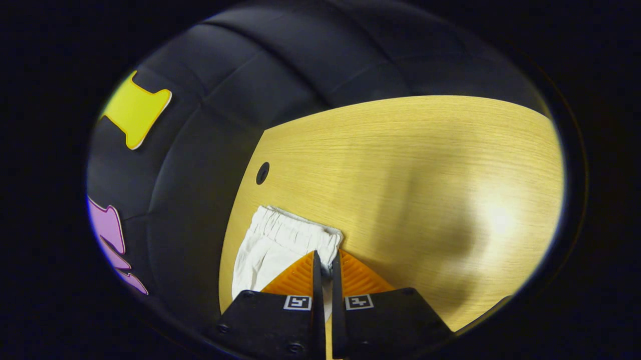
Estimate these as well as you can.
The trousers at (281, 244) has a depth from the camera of 6.7 in.
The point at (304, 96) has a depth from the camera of 18.2 in.
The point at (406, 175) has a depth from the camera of 4.9 in.
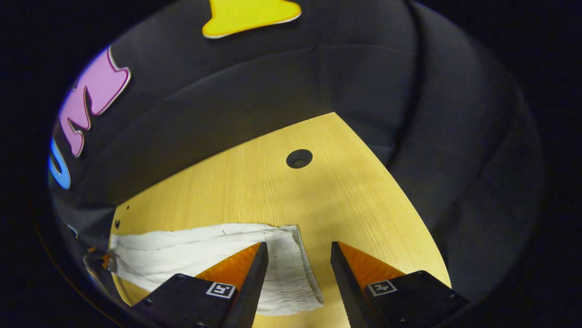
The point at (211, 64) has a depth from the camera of 10.0 in.
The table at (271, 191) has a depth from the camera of 11.6 in.
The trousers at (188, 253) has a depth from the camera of 8.7 in.
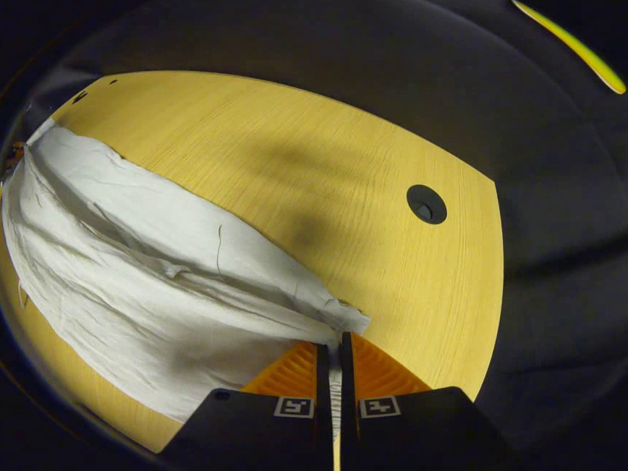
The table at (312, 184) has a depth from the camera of 8.3 in.
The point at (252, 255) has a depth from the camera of 6.3 in.
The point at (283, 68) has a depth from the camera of 10.2 in.
